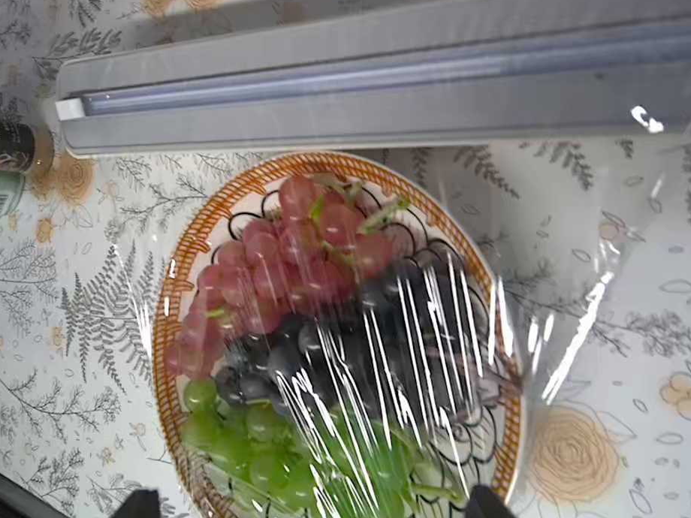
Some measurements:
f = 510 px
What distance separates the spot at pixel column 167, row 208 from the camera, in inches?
13.1 in
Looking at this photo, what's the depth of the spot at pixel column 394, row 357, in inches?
8.7 in
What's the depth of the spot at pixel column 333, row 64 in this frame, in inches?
8.7 in
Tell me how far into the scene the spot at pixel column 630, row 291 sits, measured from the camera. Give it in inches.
8.8 in
